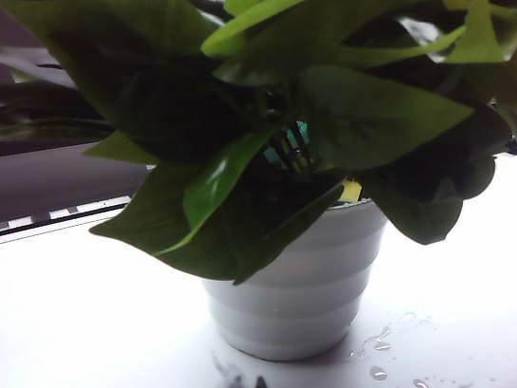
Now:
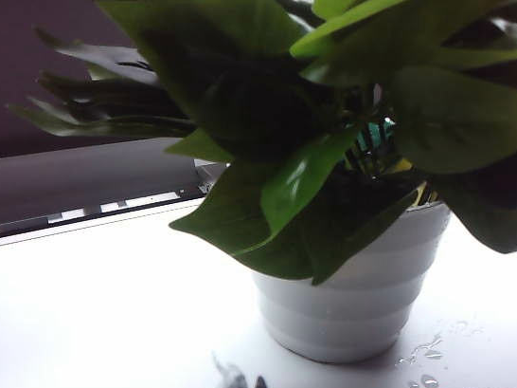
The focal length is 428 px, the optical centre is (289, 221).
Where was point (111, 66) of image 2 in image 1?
[29, 69]
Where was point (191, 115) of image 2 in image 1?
[107, 116]
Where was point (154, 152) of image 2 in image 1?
hidden
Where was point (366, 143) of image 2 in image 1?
[298, 142]
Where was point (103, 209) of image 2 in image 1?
[52, 216]
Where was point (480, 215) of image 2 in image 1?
[402, 209]
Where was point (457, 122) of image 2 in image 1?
[363, 119]
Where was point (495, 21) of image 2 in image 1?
[401, 20]
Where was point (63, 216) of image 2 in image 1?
[10, 225]
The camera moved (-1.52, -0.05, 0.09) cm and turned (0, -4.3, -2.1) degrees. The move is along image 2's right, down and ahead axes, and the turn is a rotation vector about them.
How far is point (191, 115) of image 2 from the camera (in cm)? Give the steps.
In image 1: (107, 116)
Lens distortion: small
With the camera's turn undone = (107, 116) rotated by (0, 4.3, 2.1) degrees = (148, 113)
Shift in x = 148 − 191 = -43 px
Pixels from centre = 148 − 289 = -141 px
Depth = (focal length × move right − pixels from centre × move ahead) / shift = (428 × (-1.52) − (-141) × 0.09) / (-43) = (-650.56 − (-12.69)) / (-43) = -637.87 / (-43) = 14.8 cm
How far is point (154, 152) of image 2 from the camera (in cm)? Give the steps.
In image 1: hidden, so can't triangulate
Estimated depth ≈ 57.2 cm
